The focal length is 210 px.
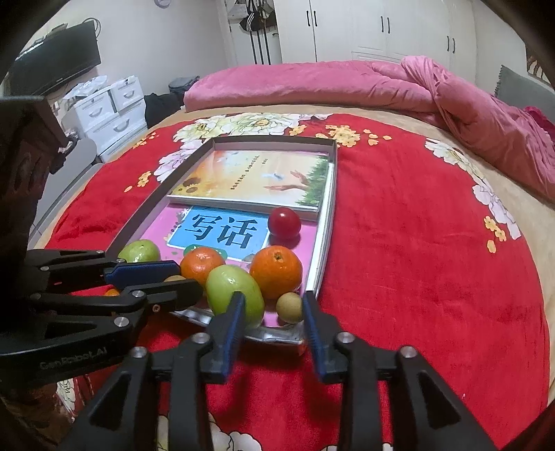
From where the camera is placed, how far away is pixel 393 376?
0.061 meters

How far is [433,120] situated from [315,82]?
0.404 meters

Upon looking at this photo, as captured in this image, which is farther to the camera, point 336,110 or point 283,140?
point 336,110

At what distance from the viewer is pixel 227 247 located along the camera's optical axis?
0.697ft

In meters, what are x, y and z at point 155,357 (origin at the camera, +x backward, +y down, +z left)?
(-0.065, 0.045, 0.047)

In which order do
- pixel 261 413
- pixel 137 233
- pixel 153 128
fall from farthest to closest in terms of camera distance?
1. pixel 153 128
2. pixel 137 233
3. pixel 261 413

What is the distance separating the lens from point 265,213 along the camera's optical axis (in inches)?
9.41

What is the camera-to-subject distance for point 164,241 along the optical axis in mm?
228

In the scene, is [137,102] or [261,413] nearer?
[261,413]

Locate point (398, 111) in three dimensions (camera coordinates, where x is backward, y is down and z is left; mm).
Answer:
(-509, -427, -401)

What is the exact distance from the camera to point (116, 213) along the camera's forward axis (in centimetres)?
28.0

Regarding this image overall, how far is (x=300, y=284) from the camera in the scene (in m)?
0.159

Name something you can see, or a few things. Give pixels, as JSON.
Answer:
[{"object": "orange fruit", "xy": [112, 292]}, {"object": "green fruit", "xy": [234, 289]}]

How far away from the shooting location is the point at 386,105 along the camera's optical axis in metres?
0.504

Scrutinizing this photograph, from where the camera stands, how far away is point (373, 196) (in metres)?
0.236

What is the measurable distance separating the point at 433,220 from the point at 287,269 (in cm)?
19.0

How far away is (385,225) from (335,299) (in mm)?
104

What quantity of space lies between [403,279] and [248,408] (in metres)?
0.167
